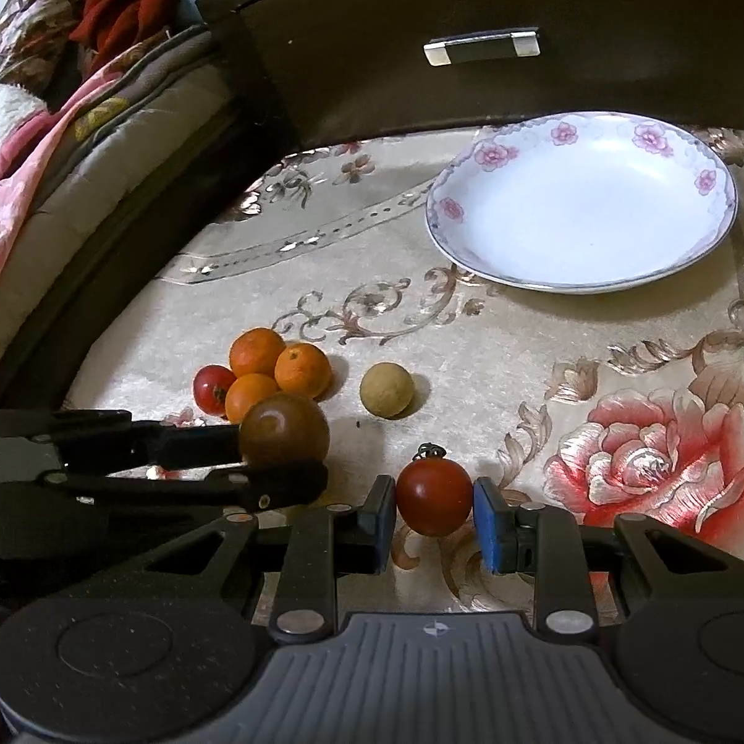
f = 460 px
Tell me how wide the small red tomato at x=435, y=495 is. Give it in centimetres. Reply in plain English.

The breadth of the small red tomato at x=435, y=495 is about 2.6 cm.

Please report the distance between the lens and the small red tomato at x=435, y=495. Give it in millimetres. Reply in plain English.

From where the picture was taken, the small red tomato at x=435, y=495 is about 136 mm away.

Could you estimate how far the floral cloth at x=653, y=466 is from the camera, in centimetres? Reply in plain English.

The distance from the camera to the floral cloth at x=653, y=466 is 16.6 cm.

